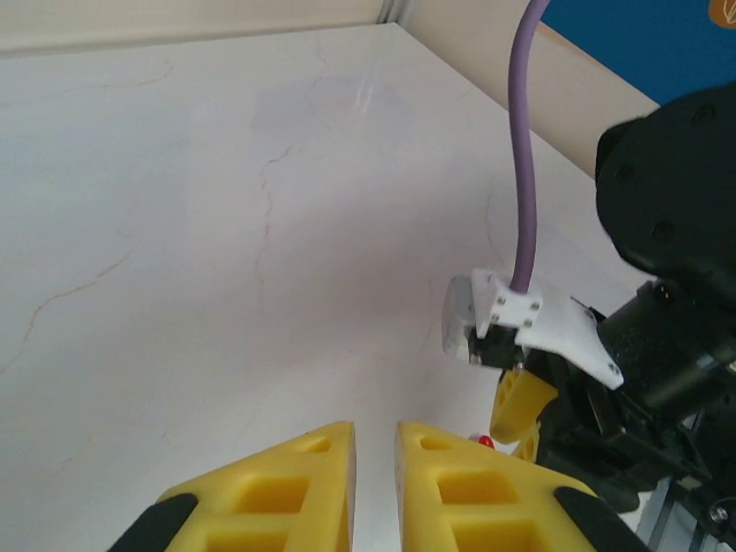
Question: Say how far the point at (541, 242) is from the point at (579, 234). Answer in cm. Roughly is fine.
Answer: 8 centimetres

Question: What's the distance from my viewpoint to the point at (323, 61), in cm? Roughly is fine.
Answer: 66 centimetres

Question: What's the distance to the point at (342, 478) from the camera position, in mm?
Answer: 69 millimetres

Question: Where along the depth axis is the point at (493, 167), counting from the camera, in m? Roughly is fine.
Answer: 0.63 metres

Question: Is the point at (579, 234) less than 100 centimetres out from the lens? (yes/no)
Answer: Yes

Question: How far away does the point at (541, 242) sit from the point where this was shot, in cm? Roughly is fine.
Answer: 55 centimetres

